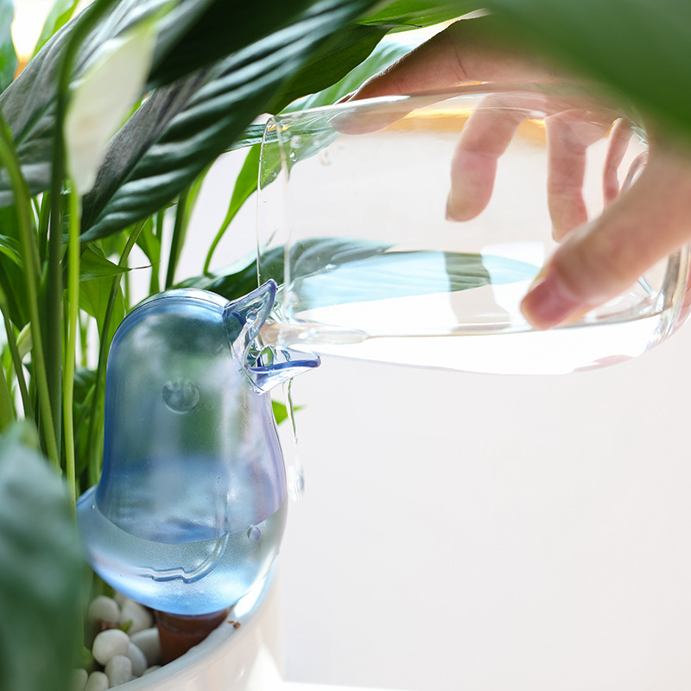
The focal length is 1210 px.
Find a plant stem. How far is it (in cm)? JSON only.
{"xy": [70, 340], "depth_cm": 42.4}
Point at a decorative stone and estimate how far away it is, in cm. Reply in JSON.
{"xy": [148, 644], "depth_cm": 49.3}
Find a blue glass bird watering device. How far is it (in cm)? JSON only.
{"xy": [191, 453], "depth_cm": 42.1}
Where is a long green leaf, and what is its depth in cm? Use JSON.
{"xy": [330, 63], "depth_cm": 43.8}
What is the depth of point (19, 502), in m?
0.280
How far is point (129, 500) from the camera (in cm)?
42.8
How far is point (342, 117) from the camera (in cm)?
41.4
